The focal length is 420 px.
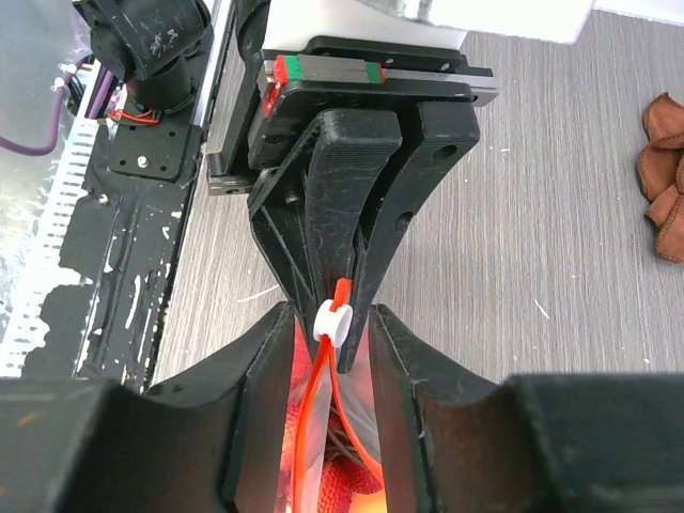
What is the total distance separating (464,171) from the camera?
471mm

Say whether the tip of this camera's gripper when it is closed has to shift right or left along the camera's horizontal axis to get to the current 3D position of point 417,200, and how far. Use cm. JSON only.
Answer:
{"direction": "right", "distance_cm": 3.1}

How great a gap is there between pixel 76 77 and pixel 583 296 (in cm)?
59.1

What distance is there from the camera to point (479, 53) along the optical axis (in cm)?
51.9

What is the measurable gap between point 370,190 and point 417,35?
0.157 ft

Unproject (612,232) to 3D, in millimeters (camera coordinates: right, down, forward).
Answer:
(315, -33, 473)

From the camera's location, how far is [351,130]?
0.11 metres

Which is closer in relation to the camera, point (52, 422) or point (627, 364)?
point (52, 422)

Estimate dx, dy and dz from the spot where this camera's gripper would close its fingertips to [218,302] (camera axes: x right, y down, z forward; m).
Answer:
(-0.110, 0.022, 0.251)

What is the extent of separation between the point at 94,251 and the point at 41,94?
18.6cm

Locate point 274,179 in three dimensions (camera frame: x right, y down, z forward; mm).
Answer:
(-22, -30, 151)

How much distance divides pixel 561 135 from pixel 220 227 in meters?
0.41

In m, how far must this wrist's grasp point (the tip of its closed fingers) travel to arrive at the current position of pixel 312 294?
0.03

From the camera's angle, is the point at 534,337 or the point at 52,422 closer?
the point at 52,422

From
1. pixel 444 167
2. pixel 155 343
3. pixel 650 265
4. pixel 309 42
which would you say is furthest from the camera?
pixel 650 265

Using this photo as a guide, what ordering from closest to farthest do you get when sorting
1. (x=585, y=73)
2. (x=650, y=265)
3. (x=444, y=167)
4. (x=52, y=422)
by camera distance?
(x=52, y=422), (x=444, y=167), (x=650, y=265), (x=585, y=73)

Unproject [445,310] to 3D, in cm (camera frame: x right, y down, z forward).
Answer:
(11.0, 5.0, 42.4)

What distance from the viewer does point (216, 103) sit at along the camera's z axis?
1.500 ft

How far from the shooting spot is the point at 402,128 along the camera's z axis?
0.417 ft

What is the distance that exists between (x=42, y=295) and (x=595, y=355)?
0.55 meters

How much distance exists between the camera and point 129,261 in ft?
1.31

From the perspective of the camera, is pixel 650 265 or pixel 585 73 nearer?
pixel 650 265

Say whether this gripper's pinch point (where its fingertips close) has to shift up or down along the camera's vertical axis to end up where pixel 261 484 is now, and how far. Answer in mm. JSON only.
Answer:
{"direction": "down", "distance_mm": 26}

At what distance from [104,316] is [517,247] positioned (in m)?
0.42

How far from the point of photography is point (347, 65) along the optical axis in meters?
0.11

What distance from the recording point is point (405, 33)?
117mm

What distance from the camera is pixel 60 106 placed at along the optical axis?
43.2 cm
